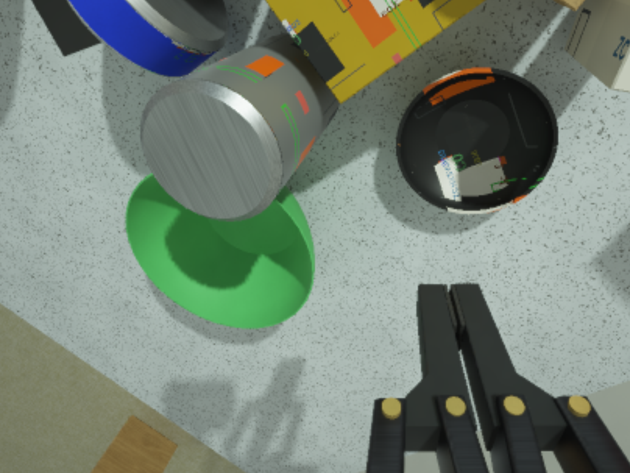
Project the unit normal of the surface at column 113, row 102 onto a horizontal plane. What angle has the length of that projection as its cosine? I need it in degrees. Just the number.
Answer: 90
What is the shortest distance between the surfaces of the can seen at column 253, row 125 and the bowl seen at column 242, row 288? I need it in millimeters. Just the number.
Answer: 7
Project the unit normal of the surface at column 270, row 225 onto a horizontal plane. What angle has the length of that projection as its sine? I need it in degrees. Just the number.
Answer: 0
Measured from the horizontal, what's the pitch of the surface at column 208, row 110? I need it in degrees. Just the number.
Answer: 0
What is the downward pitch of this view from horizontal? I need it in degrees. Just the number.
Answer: 52
